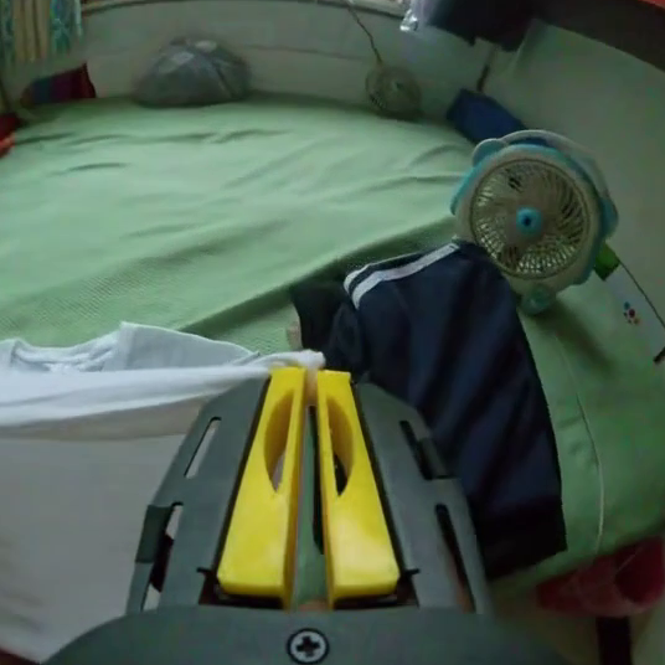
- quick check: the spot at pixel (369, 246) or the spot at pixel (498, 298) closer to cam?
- the spot at pixel (498, 298)
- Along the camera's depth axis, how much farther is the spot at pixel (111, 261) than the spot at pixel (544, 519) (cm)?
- 23.3 centimeters
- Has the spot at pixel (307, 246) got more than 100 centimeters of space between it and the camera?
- no
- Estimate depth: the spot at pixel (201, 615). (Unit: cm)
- 4.1 centimeters
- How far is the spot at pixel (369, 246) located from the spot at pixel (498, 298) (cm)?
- 27.0 centimeters
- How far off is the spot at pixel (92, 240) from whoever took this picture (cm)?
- 54.2 centimeters
